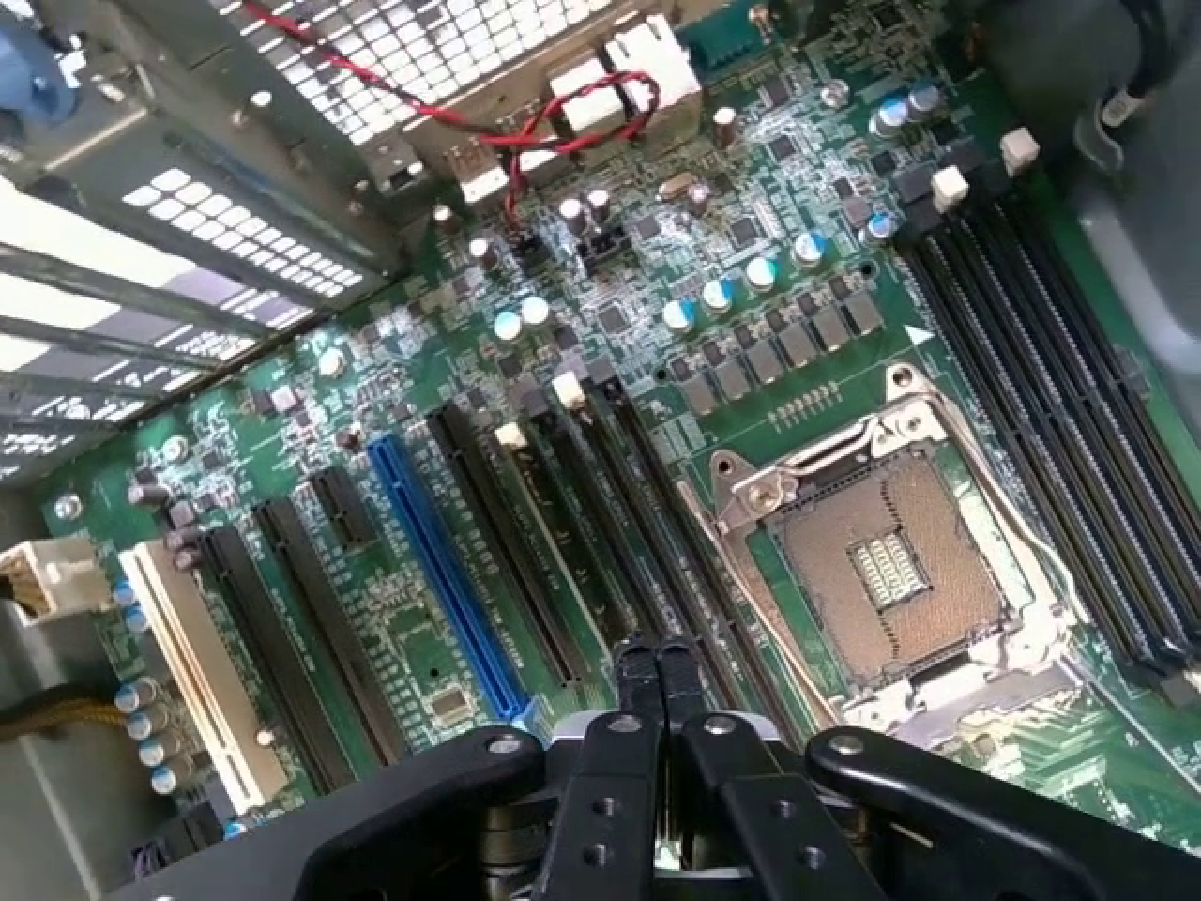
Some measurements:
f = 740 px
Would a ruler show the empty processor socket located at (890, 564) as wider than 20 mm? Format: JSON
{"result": true}
